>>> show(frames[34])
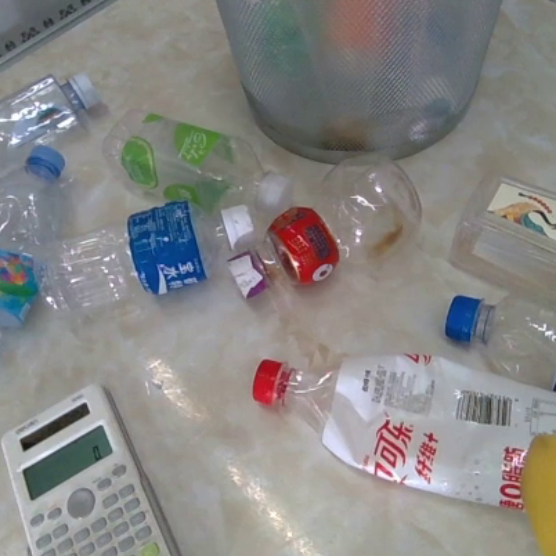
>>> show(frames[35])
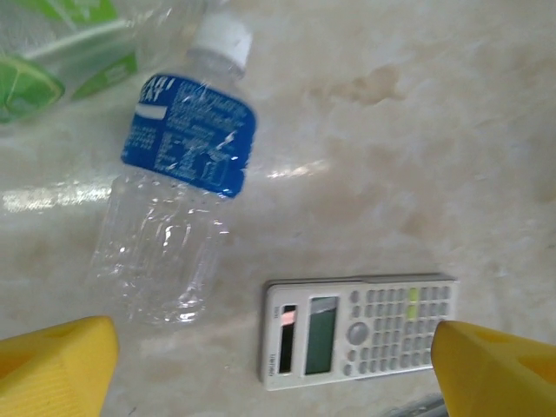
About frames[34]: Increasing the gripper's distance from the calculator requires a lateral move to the right.
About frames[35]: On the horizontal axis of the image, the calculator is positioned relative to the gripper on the right.
